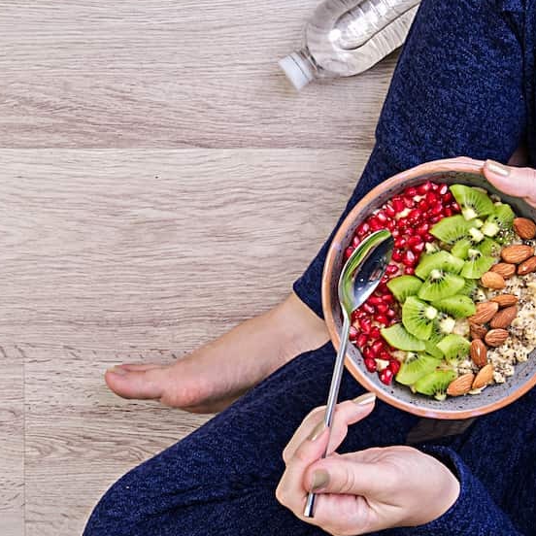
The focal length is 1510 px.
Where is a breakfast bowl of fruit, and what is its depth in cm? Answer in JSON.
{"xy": [454, 292], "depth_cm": 95.8}
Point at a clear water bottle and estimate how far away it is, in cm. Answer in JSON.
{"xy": [367, 13], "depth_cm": 119.2}
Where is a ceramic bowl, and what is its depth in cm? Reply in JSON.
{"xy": [521, 369], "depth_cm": 96.4}
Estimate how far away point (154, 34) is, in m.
1.20
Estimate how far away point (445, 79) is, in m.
1.02
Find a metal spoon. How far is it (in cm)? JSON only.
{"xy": [350, 301], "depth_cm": 96.5}
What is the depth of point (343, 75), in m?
1.20
